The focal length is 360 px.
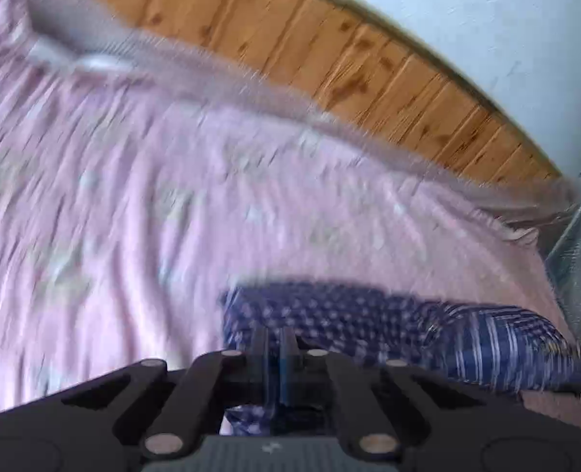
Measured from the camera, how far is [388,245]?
443 mm

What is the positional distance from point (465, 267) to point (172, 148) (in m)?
0.450

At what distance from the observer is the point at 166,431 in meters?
0.059

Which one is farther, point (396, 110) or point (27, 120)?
point (396, 110)

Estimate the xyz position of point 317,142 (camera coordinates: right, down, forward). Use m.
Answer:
(0.039, -0.136, 0.515)

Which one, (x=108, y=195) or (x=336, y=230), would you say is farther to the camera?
(x=336, y=230)

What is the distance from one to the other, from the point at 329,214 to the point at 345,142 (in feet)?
0.583

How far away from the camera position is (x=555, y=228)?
0.810m

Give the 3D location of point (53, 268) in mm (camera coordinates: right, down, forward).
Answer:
(-159, 20, 207)

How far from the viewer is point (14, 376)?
14.9 cm

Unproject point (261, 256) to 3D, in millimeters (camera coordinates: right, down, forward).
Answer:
(-25, 18, 318)

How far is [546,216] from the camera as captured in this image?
0.771 metres

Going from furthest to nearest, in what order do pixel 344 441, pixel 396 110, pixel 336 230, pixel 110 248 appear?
1. pixel 396 110
2. pixel 336 230
3. pixel 110 248
4. pixel 344 441

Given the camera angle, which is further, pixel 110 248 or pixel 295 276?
pixel 295 276

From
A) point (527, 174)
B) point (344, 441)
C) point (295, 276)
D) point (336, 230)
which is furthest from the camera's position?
point (527, 174)

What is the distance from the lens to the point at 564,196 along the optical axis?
73.6cm

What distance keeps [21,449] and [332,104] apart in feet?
1.783

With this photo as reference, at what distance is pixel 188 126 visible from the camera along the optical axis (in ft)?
1.300

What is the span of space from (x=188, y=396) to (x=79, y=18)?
1.409 feet

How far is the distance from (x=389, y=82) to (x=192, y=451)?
55.4 centimetres

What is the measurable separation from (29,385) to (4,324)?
0.140 feet

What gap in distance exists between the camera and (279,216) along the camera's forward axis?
0.371m

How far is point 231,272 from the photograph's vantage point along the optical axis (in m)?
0.288
